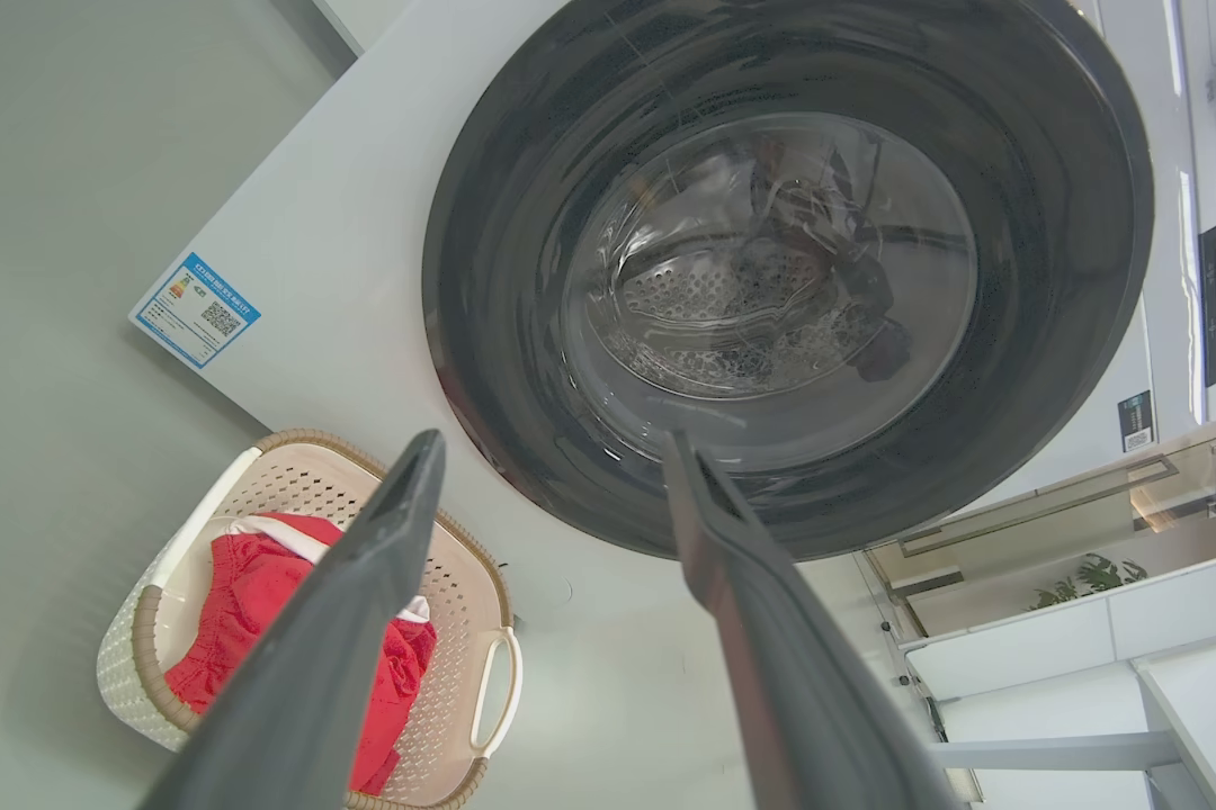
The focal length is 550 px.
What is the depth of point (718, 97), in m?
0.308
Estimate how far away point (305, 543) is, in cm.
45.3
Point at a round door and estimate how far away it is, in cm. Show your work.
Position in the image: (493, 249)
Edges: (422, 279), (1141, 279)
Size in pixels = 1141 − 422 = 719 px
Actual size ≈ 44.7 cm
Depth = focal length × actual size / size in pixels = 550 × 44.7 / 719 = 34.2 cm
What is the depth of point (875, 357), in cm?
43.6
